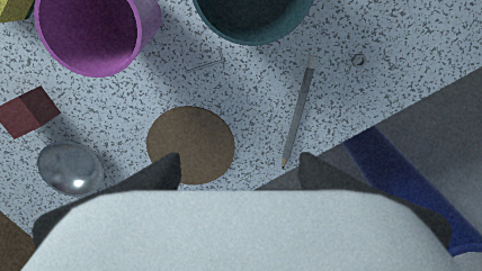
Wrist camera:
1. Looking down the gripper's axis, how far ahead of the tips is the nut seen at (363, 60)?
205 millimetres.
2. Distance, please: fingertips to the hex key seen at (208, 64).
210 millimetres.
3. Looking at the image, does the nut seen at (363, 60) sit to the right of the end effector? (Y/N)
Y.
4. How far does the hand have to reach forward to get level with the pencil seen at (300, 107)?
201 millimetres.
5. What's the tool-frame vertical offset between the gripper's line and the cup seen at (95, 21)?
Up: 36 millimetres.
6. Which one are the fingertips closer to: the coaster seen at (193, 142) or the bowl seen at (70, 168)?
The coaster.
7. Tell me the along-axis distance from the gripper's tips to the cube seen at (26, 113).
175 millimetres.
